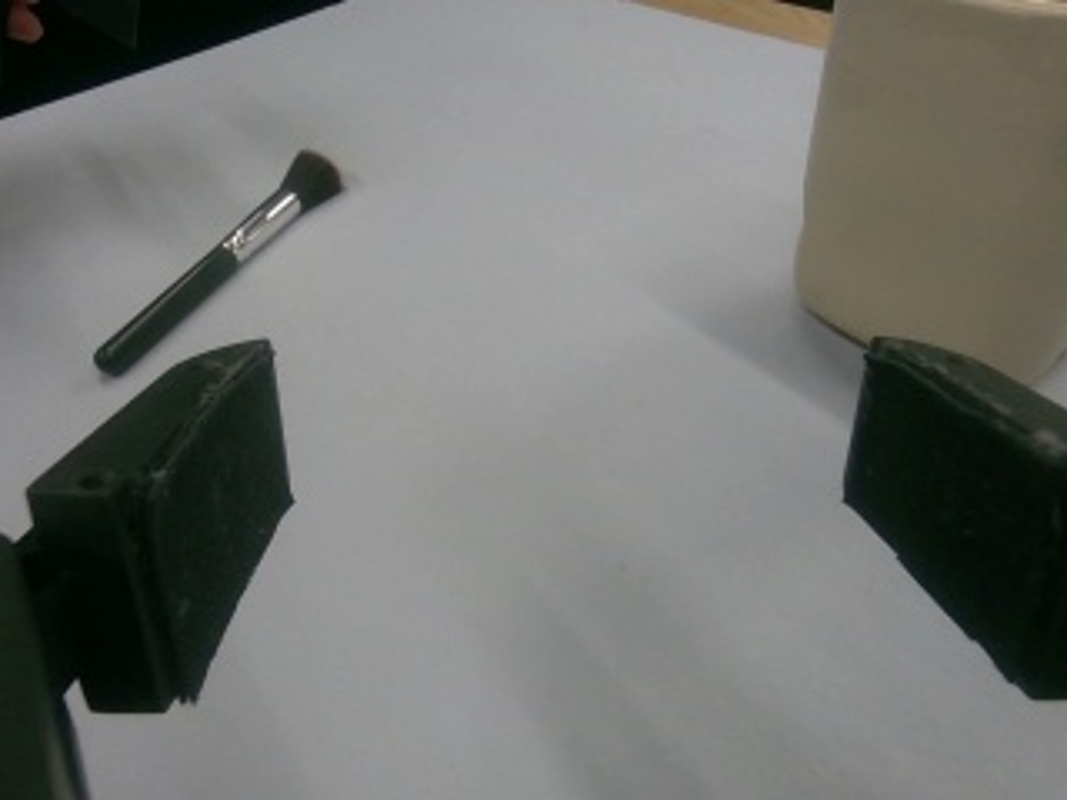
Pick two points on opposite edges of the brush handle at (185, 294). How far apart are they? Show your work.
Physical size ≈ 7.4 cm
Endpoints: (101, 369), (232, 254)
Apparent size = √((232 - 101)² + (369 - 254)²) = 174 px
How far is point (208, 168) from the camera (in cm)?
40.0
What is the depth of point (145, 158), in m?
0.42
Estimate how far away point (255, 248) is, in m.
0.33
